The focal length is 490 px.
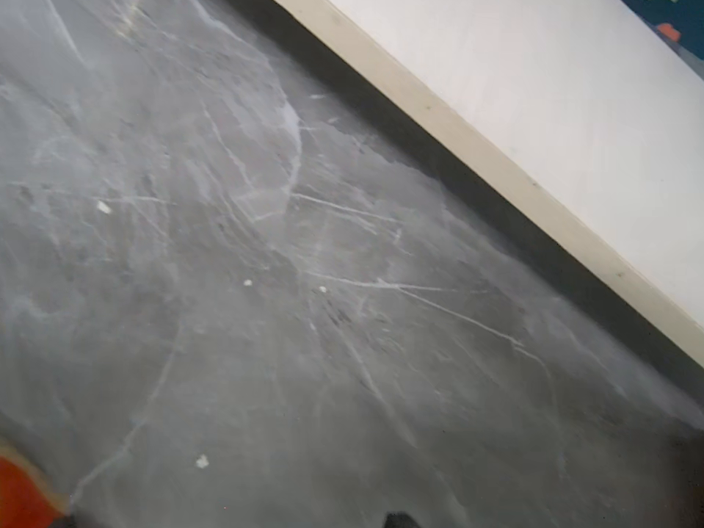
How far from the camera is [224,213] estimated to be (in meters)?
0.22

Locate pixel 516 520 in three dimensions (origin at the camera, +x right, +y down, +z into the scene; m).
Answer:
(0.075, 0.116, 0.263)

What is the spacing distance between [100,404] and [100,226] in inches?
2.63

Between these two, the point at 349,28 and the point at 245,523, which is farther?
the point at 349,28

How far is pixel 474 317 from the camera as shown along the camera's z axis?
29.3cm

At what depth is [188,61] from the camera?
0.24 meters

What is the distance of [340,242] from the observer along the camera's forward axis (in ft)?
0.84

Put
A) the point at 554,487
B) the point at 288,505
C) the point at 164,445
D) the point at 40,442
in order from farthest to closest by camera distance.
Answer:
the point at 554,487 > the point at 288,505 > the point at 164,445 > the point at 40,442

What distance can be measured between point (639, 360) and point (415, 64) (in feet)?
0.82

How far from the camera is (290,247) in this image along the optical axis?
23.6 centimetres

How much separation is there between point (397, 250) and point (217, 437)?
136 millimetres

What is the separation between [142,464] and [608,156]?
26.6 cm

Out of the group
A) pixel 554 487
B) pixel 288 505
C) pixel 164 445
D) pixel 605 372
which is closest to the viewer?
pixel 164 445

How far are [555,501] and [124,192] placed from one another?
25.8 cm

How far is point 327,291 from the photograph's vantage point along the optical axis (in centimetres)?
24.1

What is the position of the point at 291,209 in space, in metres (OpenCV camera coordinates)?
(-0.032, -0.025, 0.244)

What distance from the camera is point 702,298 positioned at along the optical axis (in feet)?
0.96

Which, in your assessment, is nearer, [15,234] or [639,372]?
[15,234]

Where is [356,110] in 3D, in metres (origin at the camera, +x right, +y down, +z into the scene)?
(-0.001, -0.083, 0.294)

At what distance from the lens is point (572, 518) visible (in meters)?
0.29

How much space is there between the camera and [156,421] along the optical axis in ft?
0.57

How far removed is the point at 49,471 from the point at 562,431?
0.26 metres

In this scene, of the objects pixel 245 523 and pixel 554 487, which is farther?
pixel 554 487
